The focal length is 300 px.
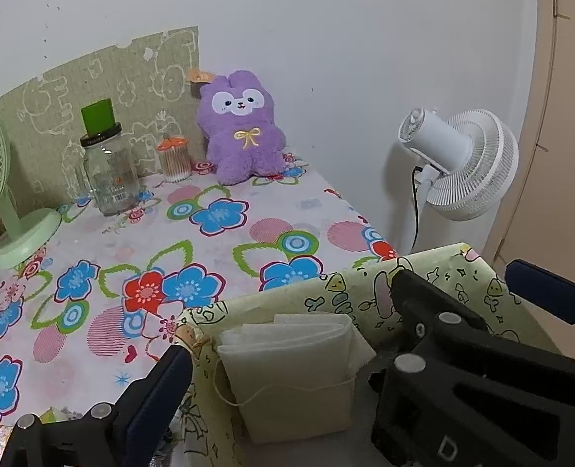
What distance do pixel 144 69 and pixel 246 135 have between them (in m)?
0.254

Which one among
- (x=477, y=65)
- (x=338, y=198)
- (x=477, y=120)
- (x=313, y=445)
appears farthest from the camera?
(x=477, y=65)

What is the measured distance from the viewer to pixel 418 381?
0.057 metres

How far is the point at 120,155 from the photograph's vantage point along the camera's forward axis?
0.413m

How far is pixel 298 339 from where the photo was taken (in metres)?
0.138

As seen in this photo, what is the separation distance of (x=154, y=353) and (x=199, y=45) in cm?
52.5

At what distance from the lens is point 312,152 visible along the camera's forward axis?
0.687 meters

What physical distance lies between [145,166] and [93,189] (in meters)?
0.165

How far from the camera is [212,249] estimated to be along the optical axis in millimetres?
356

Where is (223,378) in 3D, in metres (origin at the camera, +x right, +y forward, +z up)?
(-0.038, 0.157, -0.083)

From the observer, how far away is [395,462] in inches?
5.70

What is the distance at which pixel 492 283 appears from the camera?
0.159 m

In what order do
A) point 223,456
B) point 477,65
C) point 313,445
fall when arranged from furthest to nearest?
point 477,65, point 313,445, point 223,456

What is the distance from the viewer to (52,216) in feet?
1.470

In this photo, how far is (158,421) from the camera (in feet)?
0.251

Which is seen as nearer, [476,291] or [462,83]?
[476,291]

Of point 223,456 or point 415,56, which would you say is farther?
point 415,56

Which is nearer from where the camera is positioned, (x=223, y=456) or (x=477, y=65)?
(x=223, y=456)

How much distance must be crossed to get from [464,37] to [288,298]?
35.33 inches

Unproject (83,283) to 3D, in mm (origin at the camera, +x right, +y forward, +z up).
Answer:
(-261, 318, -55)

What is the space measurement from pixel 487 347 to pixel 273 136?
482 mm

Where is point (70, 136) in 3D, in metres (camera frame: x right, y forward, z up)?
(-0.432, 0.466, 0.205)

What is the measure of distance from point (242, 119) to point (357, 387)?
42.8 centimetres
